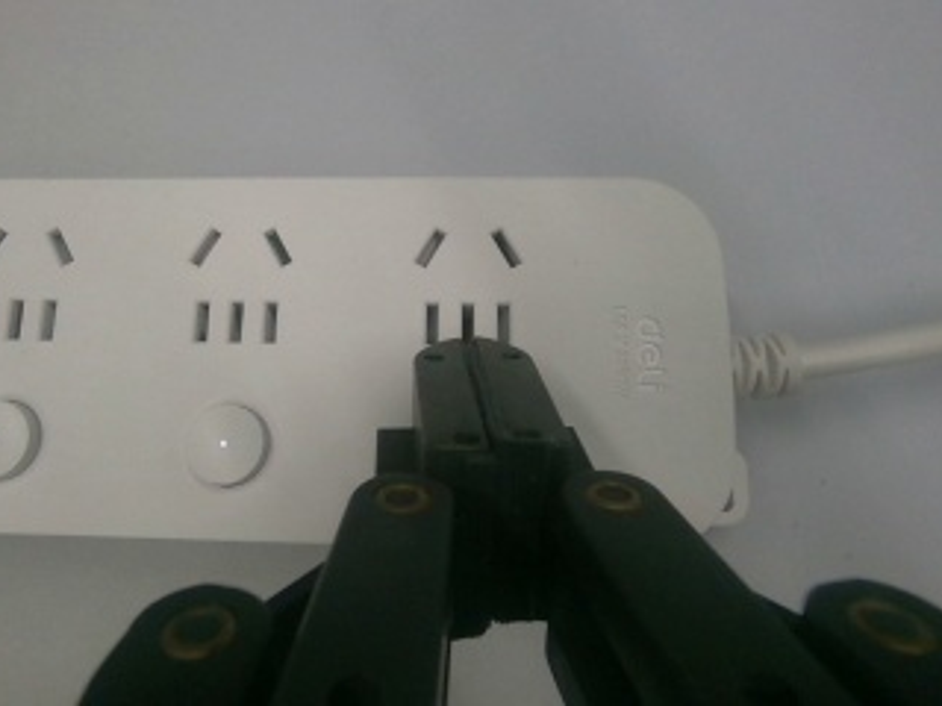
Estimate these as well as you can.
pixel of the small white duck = Small white duck not found.
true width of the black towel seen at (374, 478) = Not in view.
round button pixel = (228, 442)
